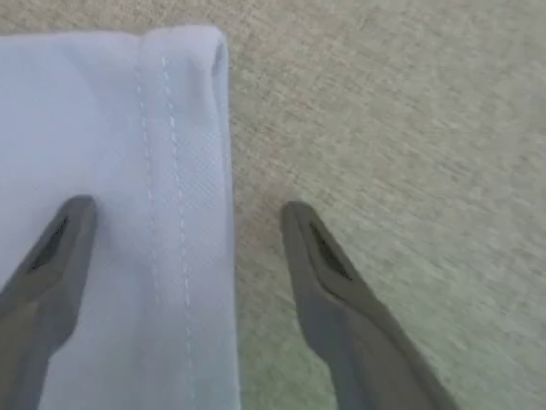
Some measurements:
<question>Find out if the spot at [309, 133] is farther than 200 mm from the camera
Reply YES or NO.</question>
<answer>NO</answer>
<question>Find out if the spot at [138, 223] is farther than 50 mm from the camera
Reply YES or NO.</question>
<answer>YES</answer>
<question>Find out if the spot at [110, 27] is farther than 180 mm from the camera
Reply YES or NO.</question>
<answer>NO</answer>
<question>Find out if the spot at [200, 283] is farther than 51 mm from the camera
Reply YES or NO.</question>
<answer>YES</answer>
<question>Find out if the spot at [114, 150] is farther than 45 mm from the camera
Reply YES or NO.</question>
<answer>YES</answer>
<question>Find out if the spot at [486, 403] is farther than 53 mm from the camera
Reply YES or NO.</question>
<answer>YES</answer>
